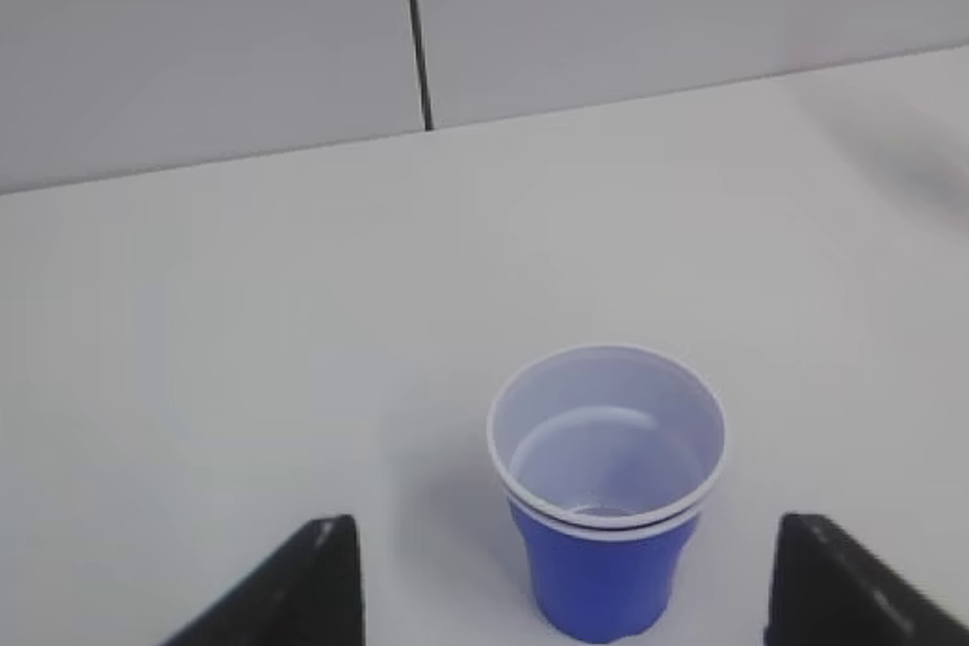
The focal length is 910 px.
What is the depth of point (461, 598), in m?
0.327
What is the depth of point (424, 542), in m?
0.344
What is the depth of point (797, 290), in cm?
44.0
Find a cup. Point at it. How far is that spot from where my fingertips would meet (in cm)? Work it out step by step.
Where the fingertips would meet: pixel (565, 581), depth ≈ 12.0 cm
Cup: pixel (604, 485), depth ≈ 30.5 cm
Forward = object depth - fingertip depth = 30.5 - 12.0 = 18.5 cm
Right of the fingertips ≈ 1.6 cm
Down from the fingertips ≈ 1.7 cm
Straight-line distance = sqrt(forward^2 + right^2 + down^2) = sqrt(18.5^2 + 1.6^2 + 1.7^2) = 18.6 cm
